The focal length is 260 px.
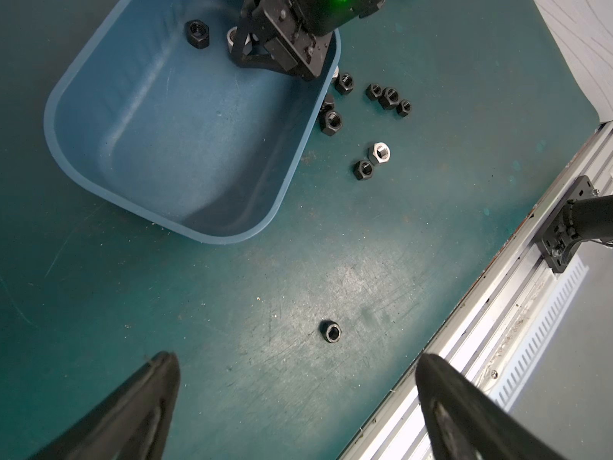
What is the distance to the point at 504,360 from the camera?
14.28 inches

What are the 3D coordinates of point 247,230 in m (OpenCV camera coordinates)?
(-0.046, 0.000, 0.197)

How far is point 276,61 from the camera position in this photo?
225mm

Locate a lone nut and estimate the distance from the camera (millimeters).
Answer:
[331,331], 277 millimeters

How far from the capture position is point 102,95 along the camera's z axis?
0.190 metres

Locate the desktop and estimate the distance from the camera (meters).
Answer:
[94,319], 0.202 meters

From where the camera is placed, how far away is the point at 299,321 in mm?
265

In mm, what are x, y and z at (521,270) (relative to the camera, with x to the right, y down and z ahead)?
(320, 57, 398)

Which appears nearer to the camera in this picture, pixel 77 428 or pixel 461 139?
pixel 77 428

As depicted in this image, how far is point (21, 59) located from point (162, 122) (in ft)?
0.368

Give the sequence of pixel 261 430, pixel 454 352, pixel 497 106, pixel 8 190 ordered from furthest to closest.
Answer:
pixel 497 106, pixel 454 352, pixel 261 430, pixel 8 190

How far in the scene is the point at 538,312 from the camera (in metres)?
0.401

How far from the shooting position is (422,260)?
1.096ft

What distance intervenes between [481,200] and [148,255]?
43.2 cm

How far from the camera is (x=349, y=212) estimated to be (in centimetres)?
30.1

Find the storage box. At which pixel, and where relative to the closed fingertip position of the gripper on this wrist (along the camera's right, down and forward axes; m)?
[54, 131], offset (-0.156, -0.106, 0.058)

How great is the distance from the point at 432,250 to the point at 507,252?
0.144 m

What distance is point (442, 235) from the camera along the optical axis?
1.151 feet

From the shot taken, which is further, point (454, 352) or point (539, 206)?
point (539, 206)

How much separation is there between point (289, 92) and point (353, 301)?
230mm
